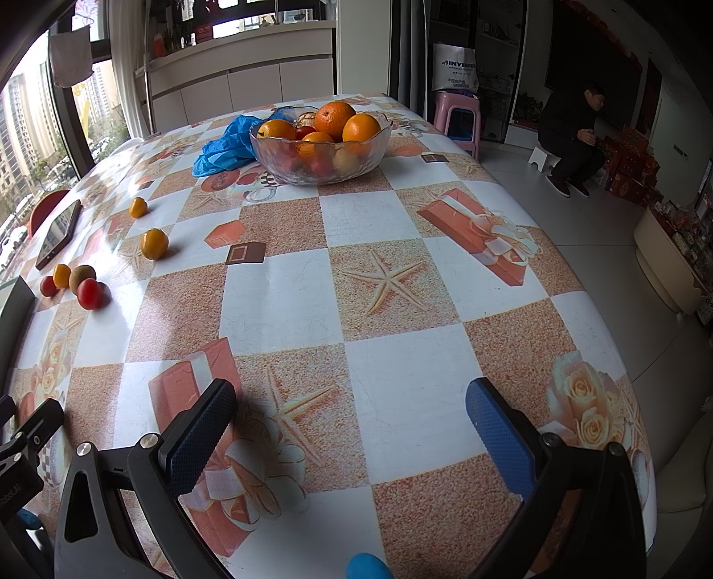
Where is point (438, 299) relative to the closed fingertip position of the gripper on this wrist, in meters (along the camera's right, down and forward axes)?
(0.046, -0.039, 0.012)

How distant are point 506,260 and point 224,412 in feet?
0.58

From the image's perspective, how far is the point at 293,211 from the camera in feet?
0.64

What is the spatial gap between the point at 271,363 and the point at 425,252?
110 mm

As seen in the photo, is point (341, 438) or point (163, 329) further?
point (163, 329)

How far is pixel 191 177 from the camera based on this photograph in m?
0.24

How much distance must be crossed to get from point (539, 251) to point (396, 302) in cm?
11.8

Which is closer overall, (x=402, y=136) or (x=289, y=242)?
(x=289, y=242)

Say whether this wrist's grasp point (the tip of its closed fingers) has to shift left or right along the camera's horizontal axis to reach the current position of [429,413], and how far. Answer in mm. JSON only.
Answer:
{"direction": "right", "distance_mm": 33}

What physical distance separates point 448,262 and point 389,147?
18.1 cm

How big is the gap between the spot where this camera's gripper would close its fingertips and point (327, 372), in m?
0.02

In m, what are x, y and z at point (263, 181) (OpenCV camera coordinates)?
(-0.080, -0.112, 0.225)

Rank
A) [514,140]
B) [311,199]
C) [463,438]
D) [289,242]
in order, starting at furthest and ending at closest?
[514,140] → [311,199] → [289,242] → [463,438]

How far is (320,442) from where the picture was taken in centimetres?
10.0

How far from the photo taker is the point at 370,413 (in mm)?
107

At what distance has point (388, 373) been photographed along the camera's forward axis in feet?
0.39

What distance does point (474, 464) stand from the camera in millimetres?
91

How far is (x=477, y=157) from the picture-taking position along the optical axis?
57.07 inches

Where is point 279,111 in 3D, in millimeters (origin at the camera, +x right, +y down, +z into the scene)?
(-72, -197, 223)

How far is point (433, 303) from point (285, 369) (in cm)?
8.2

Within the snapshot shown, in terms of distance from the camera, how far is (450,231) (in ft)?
0.57

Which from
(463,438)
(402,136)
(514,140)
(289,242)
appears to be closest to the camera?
(463,438)

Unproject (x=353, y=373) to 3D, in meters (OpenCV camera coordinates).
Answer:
(0.001, 0.030, 0.118)

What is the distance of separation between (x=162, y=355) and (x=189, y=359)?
0.74 inches

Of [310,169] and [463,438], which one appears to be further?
[310,169]

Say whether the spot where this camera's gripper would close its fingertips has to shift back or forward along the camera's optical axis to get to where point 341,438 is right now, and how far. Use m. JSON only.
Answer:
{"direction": "back", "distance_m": 0.028}

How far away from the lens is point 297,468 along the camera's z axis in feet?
0.30
